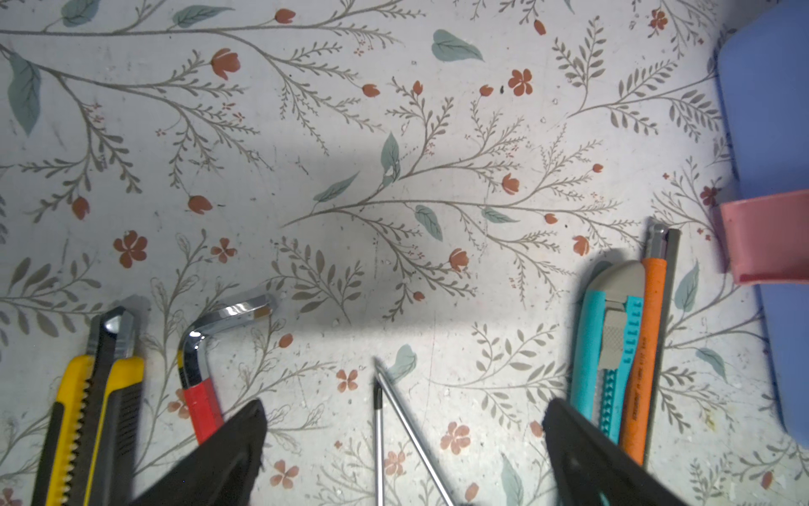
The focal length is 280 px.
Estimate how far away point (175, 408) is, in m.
0.145
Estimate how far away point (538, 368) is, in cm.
16.7
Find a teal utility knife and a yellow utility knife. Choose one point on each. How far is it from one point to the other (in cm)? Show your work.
Teal utility knife: at (608, 334), depth: about 15.7 cm
Yellow utility knife: at (88, 448), depth: about 13.1 cm
Gap across the image: about 26.1 cm
Depth gap = 15.7 - 13.1 = 2.6 cm
Distance = sqrt(gap across the image^2 + depth gap^2) = sqrt(26.1^2 + 2.6^2) = 26.2 cm
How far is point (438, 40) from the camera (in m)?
0.171
